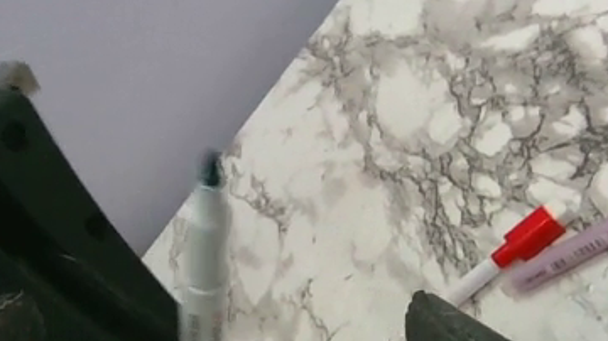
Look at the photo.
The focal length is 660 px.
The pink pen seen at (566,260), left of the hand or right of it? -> right
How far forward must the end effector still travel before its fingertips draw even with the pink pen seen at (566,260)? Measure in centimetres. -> 9.1 centimetres
